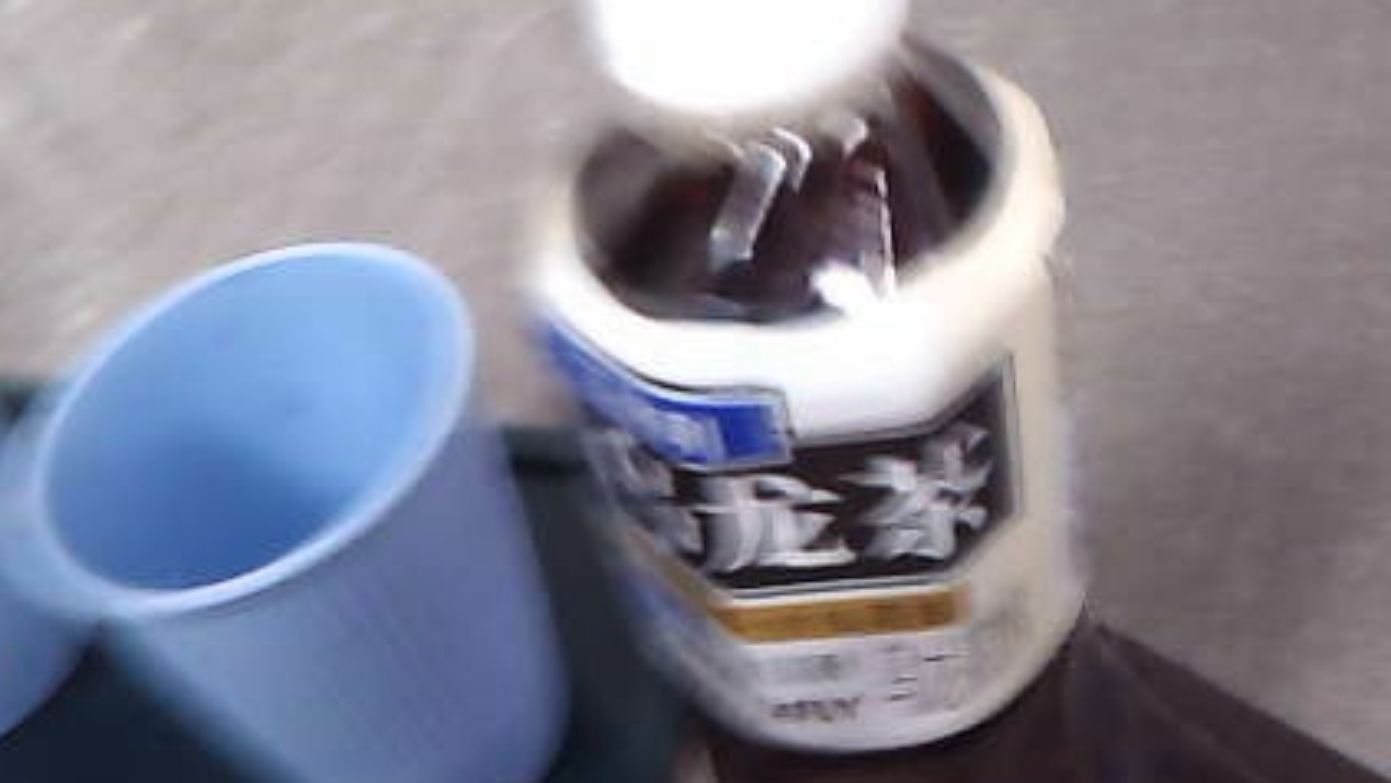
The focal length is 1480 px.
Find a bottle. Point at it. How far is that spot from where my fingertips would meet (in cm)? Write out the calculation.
Where the fingertips would meet: pixel (534, 680), depth ~ 12.3 cm
Bottle: pixel (794, 277), depth ~ 14.9 cm
Forward = object depth - fingertip depth = 14.9 - 12.3 = 2.6 cm
Right of the fingertips ~ 2.6 cm
Down from the fingertips ~ -3.4 cm
Straight-line distance = sqrt(forward**2 + right**2 + down**2) = sqrt(2.6**2 + 2.6**2 + (-3.4)**2) = 5.0 cm
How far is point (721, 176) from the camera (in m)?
0.154
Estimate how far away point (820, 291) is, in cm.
14.7
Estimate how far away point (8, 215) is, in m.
0.520
